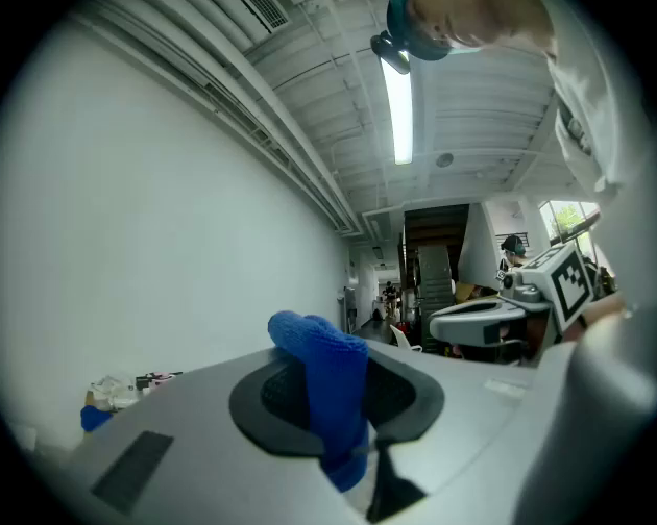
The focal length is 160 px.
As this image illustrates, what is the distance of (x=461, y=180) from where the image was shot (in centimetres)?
191.0

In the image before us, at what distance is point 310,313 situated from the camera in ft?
6.855

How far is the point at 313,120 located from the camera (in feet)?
4.513

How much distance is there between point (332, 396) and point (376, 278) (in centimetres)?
513.9

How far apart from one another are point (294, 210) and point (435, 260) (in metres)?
2.326

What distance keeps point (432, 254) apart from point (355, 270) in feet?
7.847

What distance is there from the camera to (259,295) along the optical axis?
1338 mm

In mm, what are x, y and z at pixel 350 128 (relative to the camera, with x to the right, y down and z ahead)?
(257, -1529, 1464)

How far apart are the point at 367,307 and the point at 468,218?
374.9cm

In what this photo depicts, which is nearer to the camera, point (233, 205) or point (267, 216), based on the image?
point (233, 205)

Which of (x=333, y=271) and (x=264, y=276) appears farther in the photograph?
(x=333, y=271)

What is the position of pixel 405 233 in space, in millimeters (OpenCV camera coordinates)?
(1672, -627, 3212)

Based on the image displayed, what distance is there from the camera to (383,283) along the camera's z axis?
483.5 centimetres

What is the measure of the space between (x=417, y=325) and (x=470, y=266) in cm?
160.2

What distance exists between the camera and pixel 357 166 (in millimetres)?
2016

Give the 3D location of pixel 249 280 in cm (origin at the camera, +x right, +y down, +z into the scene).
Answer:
(-67.8, 15.8, 126.8)

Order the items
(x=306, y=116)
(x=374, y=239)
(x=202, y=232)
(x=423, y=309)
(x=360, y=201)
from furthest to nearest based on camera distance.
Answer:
1. (x=374, y=239)
2. (x=360, y=201)
3. (x=423, y=309)
4. (x=306, y=116)
5. (x=202, y=232)

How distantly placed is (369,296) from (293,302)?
355.3 centimetres

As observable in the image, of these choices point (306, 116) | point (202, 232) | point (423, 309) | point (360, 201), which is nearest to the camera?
point (202, 232)

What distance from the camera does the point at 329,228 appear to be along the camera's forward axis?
10.068ft

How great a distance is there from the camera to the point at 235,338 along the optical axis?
1039 millimetres

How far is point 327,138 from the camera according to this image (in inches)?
63.05

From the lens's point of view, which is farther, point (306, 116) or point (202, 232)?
point (306, 116)
